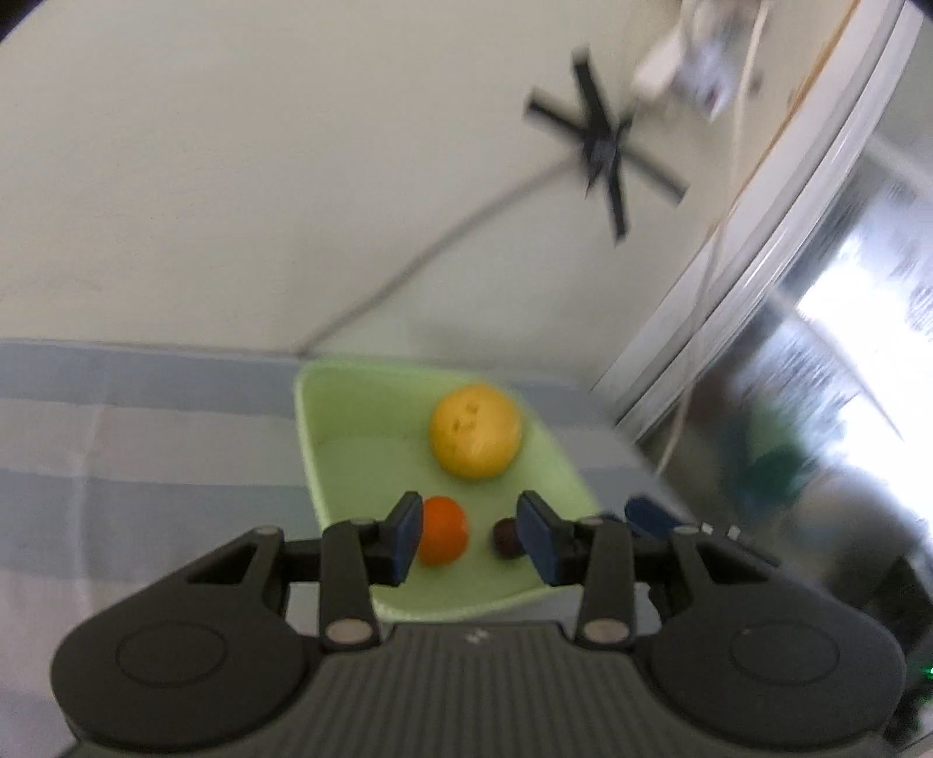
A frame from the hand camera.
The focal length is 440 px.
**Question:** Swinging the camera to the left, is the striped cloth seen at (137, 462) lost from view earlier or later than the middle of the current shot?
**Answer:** Later.

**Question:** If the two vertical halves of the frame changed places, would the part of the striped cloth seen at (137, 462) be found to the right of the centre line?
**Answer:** Yes.

